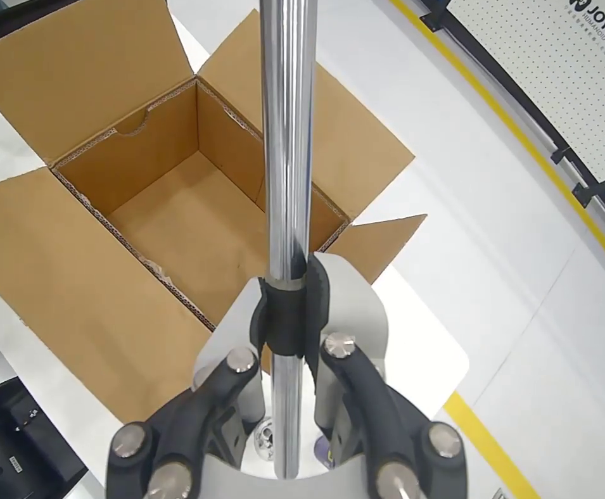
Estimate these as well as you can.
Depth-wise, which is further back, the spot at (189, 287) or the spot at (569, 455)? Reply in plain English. The spot at (569, 455).
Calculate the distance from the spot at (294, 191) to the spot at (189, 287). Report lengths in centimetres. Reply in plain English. They're about 43.9 cm apart.
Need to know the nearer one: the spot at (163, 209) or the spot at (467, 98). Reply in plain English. the spot at (163, 209)
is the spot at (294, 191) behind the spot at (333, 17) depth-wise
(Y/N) N
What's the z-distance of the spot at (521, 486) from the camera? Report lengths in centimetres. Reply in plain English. 119.8 cm or so.
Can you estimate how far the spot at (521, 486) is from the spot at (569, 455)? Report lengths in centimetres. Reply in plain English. Just about 34.3 cm.
